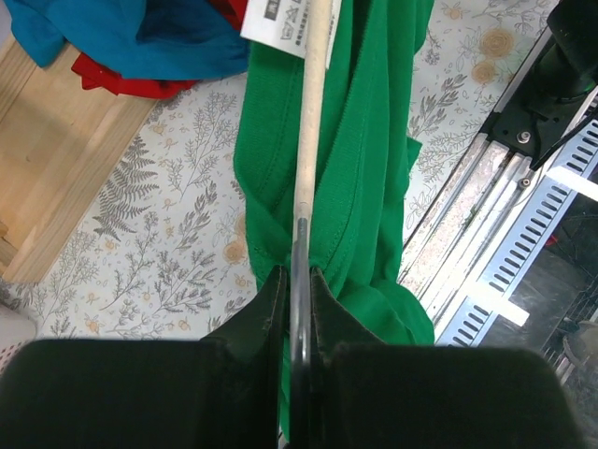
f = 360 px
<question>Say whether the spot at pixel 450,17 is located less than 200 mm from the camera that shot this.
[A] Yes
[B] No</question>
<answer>B</answer>
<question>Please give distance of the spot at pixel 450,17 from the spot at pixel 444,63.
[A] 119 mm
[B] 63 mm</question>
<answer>B</answer>
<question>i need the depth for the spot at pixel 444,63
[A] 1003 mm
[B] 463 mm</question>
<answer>B</answer>
